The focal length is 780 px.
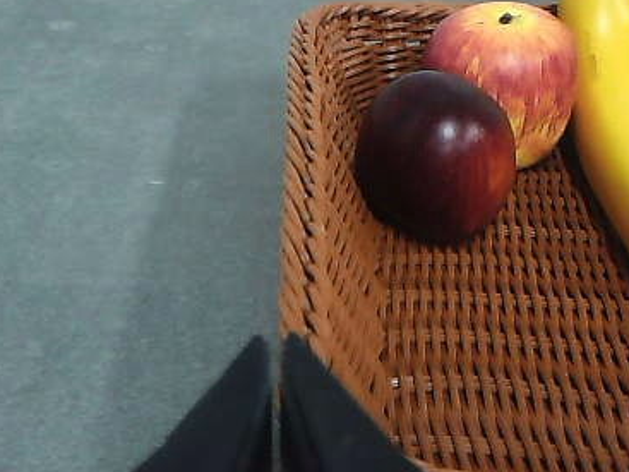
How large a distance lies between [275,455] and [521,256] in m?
0.201

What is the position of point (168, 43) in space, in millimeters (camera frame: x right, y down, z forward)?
(-95, -125, 495)

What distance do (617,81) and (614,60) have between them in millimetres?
11

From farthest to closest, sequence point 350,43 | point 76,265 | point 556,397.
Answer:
1. point 350,43
2. point 76,265
3. point 556,397

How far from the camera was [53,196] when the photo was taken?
355 mm

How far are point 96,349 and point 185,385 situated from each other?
37mm

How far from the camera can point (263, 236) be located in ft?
1.112

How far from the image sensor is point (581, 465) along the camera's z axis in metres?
0.247

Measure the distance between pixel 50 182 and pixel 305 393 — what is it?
293 mm

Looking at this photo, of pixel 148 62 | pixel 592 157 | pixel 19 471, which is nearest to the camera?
pixel 19 471

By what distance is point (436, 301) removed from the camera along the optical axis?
0.298 meters

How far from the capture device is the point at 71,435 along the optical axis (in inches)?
9.95

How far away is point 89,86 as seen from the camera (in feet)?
1.454

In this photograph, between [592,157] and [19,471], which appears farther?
[592,157]

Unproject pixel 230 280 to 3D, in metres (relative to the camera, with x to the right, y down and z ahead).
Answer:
(-0.034, 0.018, 0.314)

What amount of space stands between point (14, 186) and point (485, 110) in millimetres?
217

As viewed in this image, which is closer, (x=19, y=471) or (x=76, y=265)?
(x=19, y=471)

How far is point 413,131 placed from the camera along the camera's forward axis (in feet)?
0.972

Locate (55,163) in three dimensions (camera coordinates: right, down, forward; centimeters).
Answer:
(-12.7, -3.5, 37.6)

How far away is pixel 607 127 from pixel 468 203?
0.081 meters

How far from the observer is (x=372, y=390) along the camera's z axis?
25.7cm

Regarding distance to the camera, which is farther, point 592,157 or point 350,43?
point 350,43

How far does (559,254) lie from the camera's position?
12.73 inches
